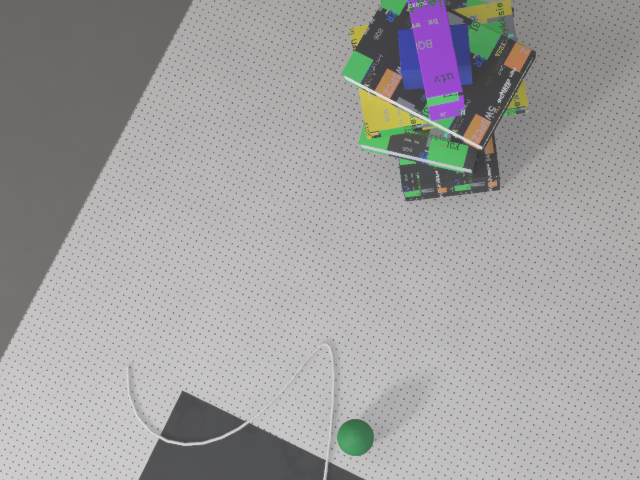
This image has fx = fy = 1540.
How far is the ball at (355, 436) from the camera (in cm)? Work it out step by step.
Physical size ≈ 4.1 cm
Opposite edges: (355, 419), (355, 455)
Apparent size = 455 - 419 = 36 px
Depth = focal length * physical size / apparent size = 1540 * 4.1 / 36 = 175.4 cm
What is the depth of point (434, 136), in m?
1.749
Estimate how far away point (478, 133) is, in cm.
169.3
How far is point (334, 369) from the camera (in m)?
1.818
